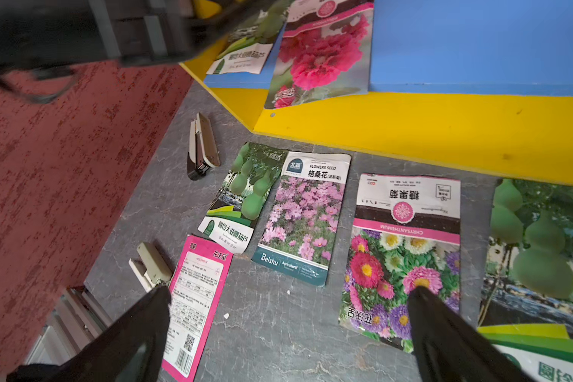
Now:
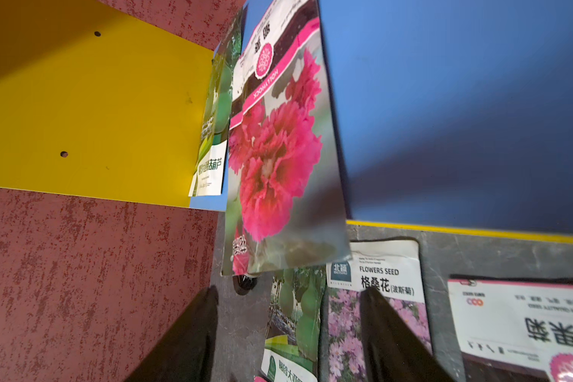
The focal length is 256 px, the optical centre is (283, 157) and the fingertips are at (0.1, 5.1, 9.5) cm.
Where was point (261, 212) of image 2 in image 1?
[313, 77]
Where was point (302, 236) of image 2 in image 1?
[343, 85]
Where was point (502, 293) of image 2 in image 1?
[385, 180]
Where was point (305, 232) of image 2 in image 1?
[345, 84]
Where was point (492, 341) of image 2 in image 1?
[373, 199]
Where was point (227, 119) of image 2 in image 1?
[277, 31]
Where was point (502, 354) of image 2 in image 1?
[375, 204]
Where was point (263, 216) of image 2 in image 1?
[314, 78]
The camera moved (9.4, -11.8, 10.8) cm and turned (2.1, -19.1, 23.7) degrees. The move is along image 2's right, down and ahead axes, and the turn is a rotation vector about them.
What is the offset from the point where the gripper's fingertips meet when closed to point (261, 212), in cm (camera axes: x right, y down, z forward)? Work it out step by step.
In image 1: (313, 77)
Lens distortion: small, but non-square pixels can throw off triangulation
Depth by eye ≈ 13.9 cm
Right of the camera ≈ -1.2 cm
Down from the camera ≈ 2.8 cm
Offset = (right, down, depth) − fingertips = (-1.2, 2.8, 13.9) − (0.1, 5.1, 9.5) = (-1.3, -2.3, 4.4) cm
Between the fingers? no
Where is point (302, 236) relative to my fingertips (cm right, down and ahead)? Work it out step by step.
In image 1: (343, 85)
Lens distortion: small, but non-square pixels can throw off triangulation
Depth by eye ≈ 10.9 cm
Right of the camera ≈ 0.8 cm
Down from the camera ≈ 3.1 cm
Offset = (right, down, depth) − fingertips = (0.8, 3.1, 10.9) − (0.1, 5.1, 9.5) = (0.7, -2.0, 1.4) cm
Between the fingers? no
